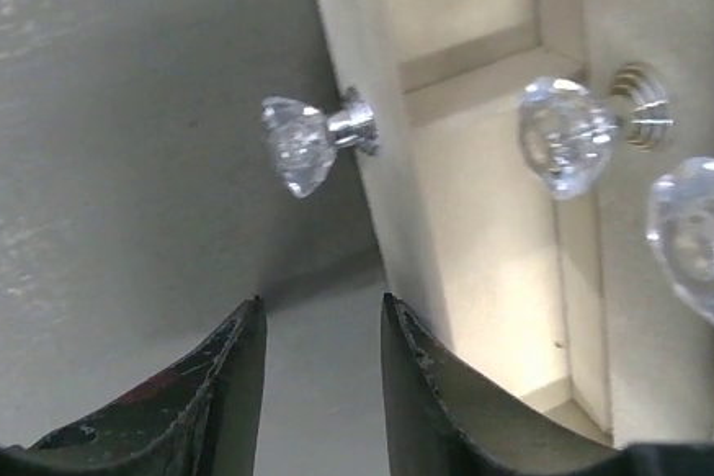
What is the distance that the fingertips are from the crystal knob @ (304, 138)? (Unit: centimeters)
Approximately 4.6 cm.
